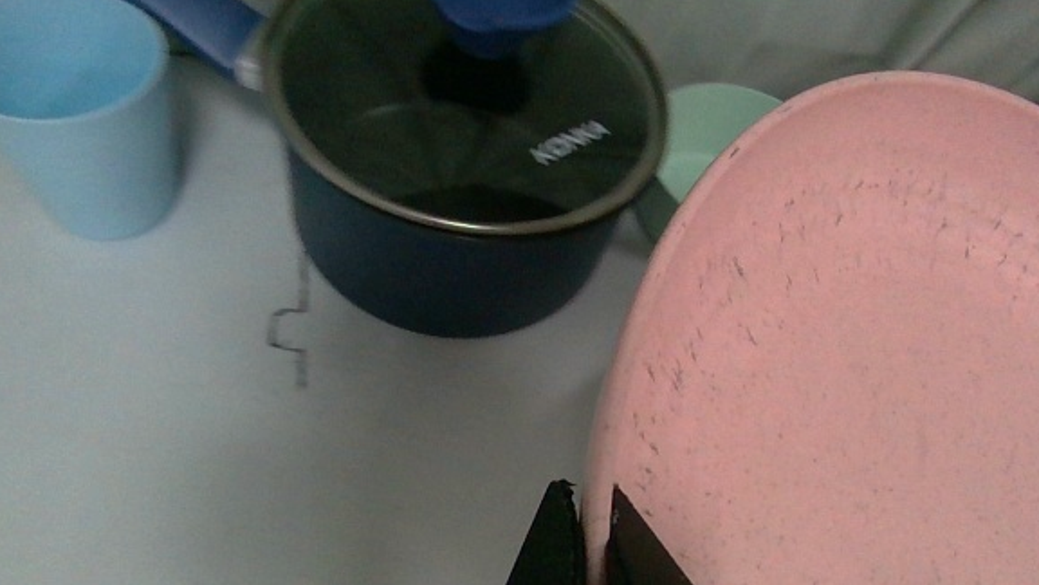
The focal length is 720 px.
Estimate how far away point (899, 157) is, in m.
0.16
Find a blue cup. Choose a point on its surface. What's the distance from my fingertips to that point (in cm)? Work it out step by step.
Where the fingertips would meet: pixel (565, 489), depth ≈ 10.2 cm
Blue cup: pixel (62, 100), depth ≈ 30.6 cm
Ahead = object depth − fingertip depth = 30.6 − 10.2 = 20.4 cm
Right of the fingertips ≈ -19.8 cm
Down from the fingertips ≈ -12.3 cm
Straight-line distance = √(ahead² + right² + down²) = √(20.4² + (-19.8)² + (-12.3)²) = 31.0 cm
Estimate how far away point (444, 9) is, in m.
0.25
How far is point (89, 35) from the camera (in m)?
0.29
